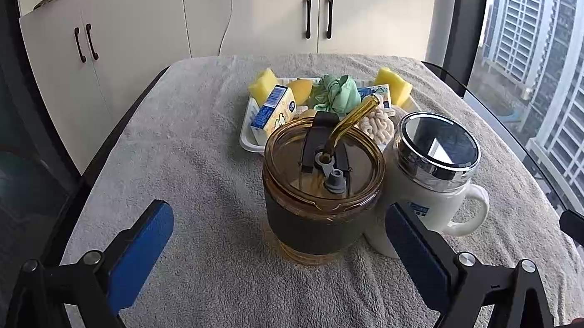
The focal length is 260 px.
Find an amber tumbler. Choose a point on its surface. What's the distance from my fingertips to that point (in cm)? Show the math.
Where the fingertips would meet: at (277, 196), depth ~ 13.1 cm
Amber tumbler: at (322, 193), depth ~ 15.3 cm
Ahead = object depth - fingertip depth = 15.3 - 13.1 = 2.2 cm
Right of the fingertips ~ 2.8 cm
Down from the fingertips ~ 0.4 cm
Total distance = sqrt(ahead**2 + right**2 + down**2) = sqrt(2.2**2 + 2.8**2 + 0.4**2) = 3.6 cm
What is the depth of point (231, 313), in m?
0.172
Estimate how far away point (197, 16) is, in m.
0.652
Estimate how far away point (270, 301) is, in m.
0.182
